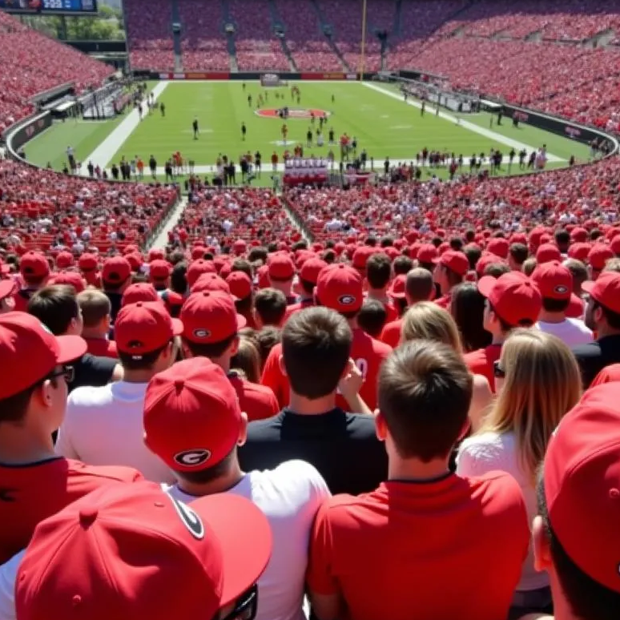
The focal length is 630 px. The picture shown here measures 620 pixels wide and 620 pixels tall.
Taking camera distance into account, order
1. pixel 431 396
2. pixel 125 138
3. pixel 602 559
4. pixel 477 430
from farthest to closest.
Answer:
pixel 125 138 > pixel 477 430 > pixel 431 396 > pixel 602 559

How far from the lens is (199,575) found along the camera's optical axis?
63.2 inches

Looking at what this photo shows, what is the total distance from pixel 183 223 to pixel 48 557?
24.7 m

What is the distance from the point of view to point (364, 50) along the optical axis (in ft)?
260

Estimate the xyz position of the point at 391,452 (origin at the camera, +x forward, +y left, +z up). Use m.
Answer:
(2.67, -0.35, -0.61)

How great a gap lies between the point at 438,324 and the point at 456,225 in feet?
61.6

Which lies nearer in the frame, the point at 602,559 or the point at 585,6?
the point at 602,559

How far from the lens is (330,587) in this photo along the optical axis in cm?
255

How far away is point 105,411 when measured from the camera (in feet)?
13.4

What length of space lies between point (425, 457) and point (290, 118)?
159ft

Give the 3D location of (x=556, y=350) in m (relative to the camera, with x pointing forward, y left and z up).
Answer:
(3.33, -1.33, -0.22)

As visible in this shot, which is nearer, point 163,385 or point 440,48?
point 163,385

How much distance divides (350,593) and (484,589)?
522 mm

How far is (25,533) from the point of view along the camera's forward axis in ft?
8.81

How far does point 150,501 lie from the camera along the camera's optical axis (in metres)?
1.71

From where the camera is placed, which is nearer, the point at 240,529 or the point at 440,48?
the point at 240,529

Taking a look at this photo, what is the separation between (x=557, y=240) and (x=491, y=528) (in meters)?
11.3

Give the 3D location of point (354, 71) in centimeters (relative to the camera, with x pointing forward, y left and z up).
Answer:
(7318, -522, 2781)

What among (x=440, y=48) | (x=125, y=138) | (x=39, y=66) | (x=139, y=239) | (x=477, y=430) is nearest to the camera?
(x=477, y=430)

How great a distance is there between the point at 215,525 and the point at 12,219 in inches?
950

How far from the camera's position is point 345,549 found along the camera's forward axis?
2.44 meters

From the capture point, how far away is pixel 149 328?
4.60 metres

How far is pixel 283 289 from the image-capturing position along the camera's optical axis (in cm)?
860
